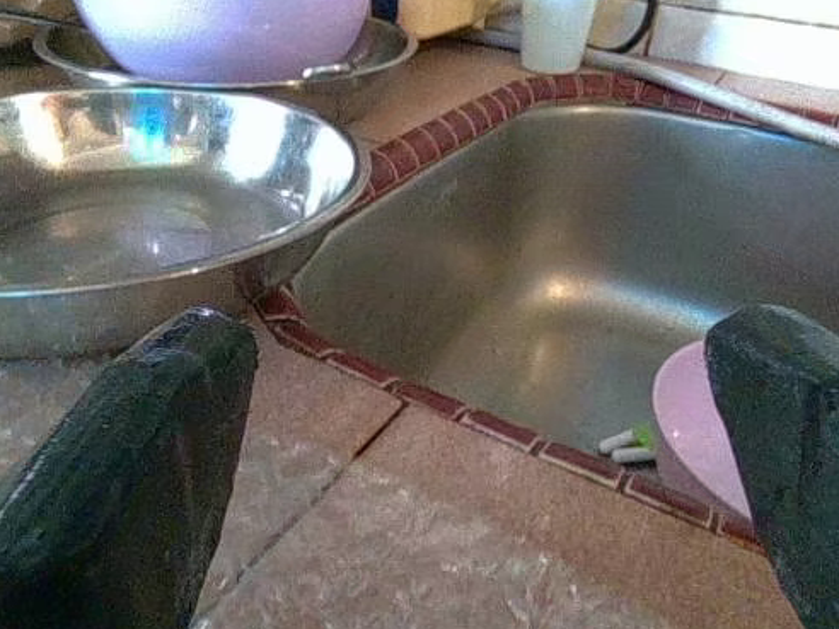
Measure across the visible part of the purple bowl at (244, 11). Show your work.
Real size ≈ 12.4 cm
Edge pixels: (79, 11), (367, 11)
Size in pixels = 367 - 79 = 288 px
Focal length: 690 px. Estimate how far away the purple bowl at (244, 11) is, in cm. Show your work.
Depth = focal length * real size / size in pixels = 690 * 12.4 / 288 = 29.7 cm
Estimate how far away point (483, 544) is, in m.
0.127
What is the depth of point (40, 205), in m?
0.240
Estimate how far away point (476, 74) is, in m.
0.417
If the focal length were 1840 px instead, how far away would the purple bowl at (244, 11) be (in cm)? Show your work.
Depth = focal length * real size / size in pixels = 1840 * 12.4 / 288 = 79.2 cm
